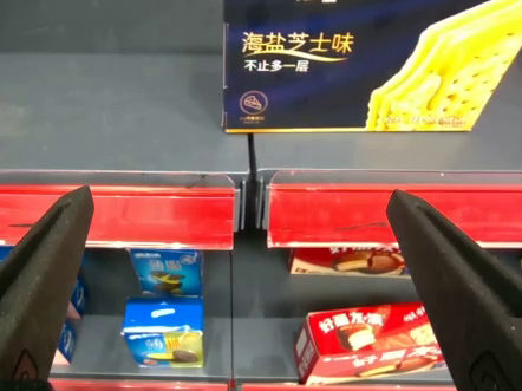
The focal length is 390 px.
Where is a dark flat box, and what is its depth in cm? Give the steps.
Pixel: (383, 65)
Edges: (223, 66), (509, 66)
Span in pixels = 509 − 223 = 286 px
Physical span ≈ 15.6 cm
Depth = focal length × physical span / span in pixels = 390 × 15.6 / 286 = 21.3 cm
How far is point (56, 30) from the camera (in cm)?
34.3
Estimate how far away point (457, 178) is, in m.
0.225
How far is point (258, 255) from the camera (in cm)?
64.6
